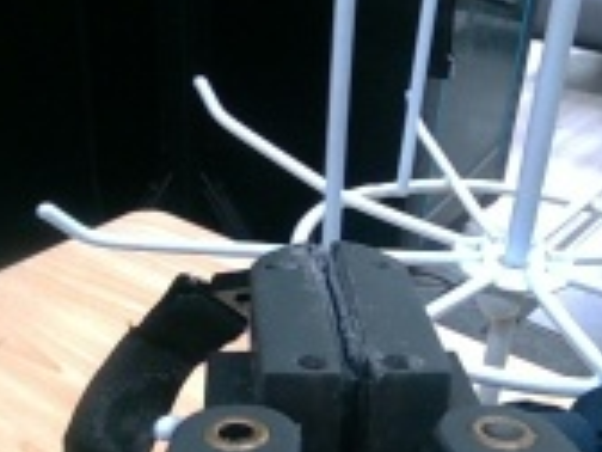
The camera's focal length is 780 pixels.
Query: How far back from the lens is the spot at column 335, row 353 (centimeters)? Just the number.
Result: 8.4
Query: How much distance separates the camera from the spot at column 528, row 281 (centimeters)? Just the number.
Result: 17.3
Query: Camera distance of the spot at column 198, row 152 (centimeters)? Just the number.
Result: 153.8
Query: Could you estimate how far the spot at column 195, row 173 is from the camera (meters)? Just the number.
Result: 1.545
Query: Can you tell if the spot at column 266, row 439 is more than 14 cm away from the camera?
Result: no
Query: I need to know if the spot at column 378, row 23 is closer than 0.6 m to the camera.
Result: no
